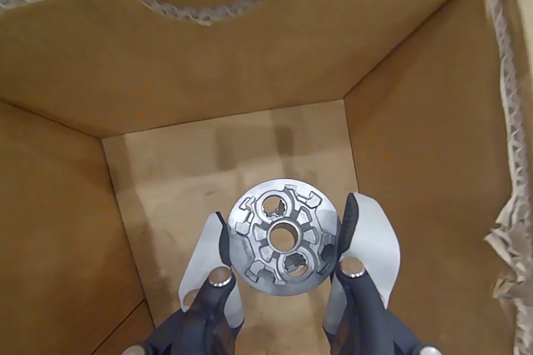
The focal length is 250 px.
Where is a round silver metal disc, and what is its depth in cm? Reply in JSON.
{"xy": [283, 225], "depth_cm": 11.5}
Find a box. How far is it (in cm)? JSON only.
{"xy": [148, 76], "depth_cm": 12.7}
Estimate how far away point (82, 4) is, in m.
0.073
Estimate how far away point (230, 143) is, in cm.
22.1
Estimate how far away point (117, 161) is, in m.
0.206
